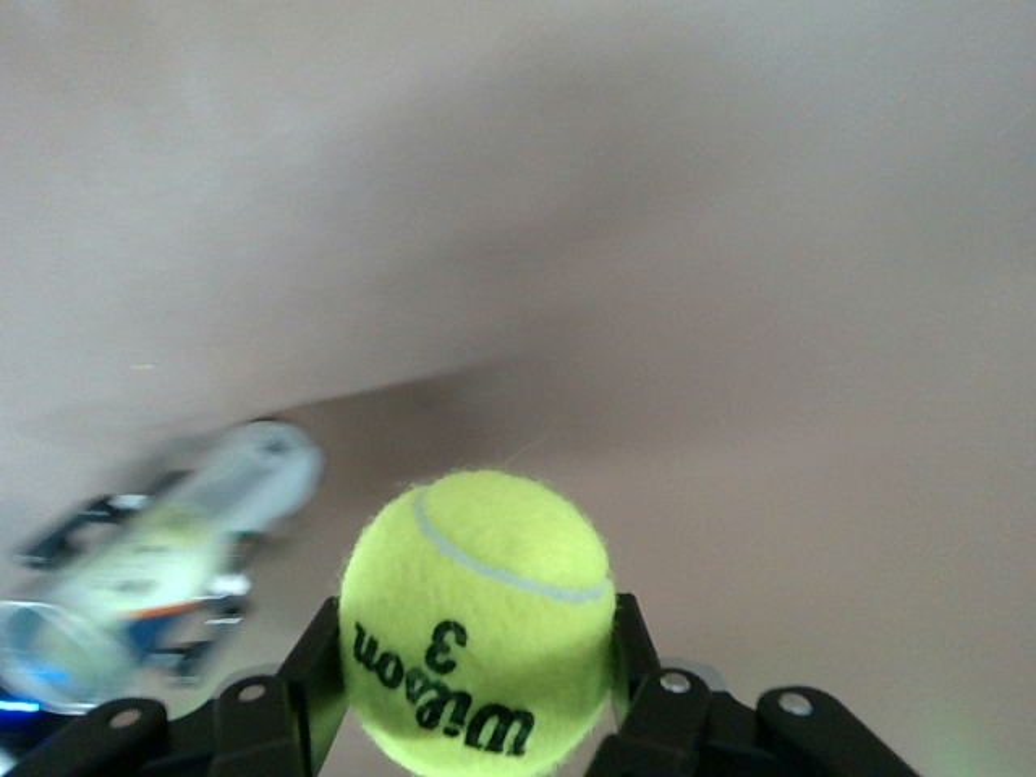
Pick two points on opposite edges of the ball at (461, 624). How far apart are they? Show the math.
Actual span ≈ 5.7 cm
Endpoints: (340, 624), (611, 624)
Span in the image = 611 - 340 = 271 px
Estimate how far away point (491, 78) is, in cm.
32.2
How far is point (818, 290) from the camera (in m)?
0.343
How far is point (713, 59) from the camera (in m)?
0.297
